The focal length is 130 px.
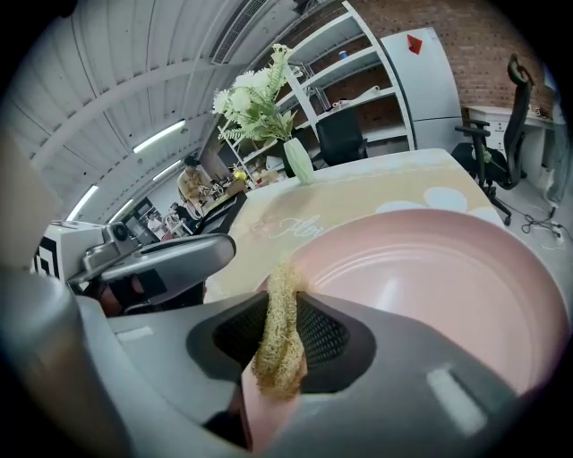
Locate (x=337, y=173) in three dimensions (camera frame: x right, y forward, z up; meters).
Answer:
(0.139, 0.322, 0.132)

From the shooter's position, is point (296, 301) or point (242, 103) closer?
point (296, 301)

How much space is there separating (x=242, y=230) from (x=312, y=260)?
256mm

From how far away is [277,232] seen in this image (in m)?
0.26

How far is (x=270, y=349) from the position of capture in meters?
0.09

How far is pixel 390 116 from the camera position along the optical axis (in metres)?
1.15

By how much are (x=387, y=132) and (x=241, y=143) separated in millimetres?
2975

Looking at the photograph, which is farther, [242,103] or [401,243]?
[242,103]

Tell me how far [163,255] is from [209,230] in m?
0.47

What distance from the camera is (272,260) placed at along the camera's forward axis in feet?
0.66

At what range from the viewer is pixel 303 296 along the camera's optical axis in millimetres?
96

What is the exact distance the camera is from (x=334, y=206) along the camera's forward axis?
22.6cm

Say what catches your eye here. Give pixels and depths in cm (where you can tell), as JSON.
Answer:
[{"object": "coarse tan sponge", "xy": [278, 334], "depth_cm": 9.4}, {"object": "plate", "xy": [439, 287]}]

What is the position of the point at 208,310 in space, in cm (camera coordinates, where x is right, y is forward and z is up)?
(-4.2, 6.3, -4.8)

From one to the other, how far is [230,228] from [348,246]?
36.1cm

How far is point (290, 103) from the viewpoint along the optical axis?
1.60 m

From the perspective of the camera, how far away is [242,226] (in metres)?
0.37

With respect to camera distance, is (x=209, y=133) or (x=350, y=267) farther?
(x=209, y=133)
